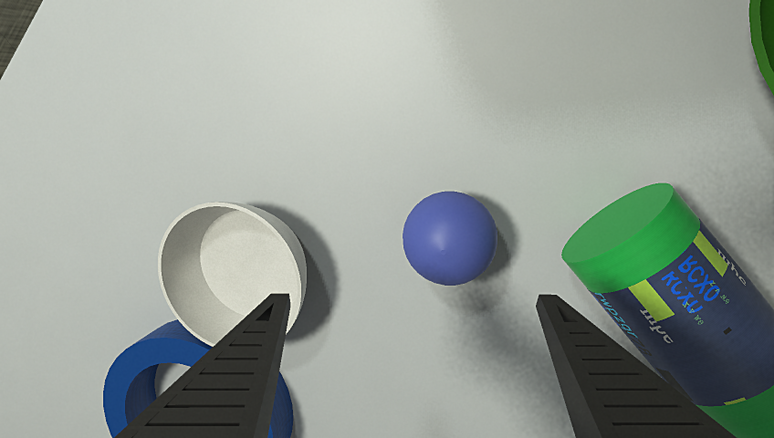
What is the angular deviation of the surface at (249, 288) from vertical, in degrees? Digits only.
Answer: 90
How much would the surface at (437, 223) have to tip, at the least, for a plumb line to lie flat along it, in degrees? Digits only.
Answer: 55
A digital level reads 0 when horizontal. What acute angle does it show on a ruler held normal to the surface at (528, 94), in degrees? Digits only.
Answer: 90
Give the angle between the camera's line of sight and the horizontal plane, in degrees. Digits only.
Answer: 70
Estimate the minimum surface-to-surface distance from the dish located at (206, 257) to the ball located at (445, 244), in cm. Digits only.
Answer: 5
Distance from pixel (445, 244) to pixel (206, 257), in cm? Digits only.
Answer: 14
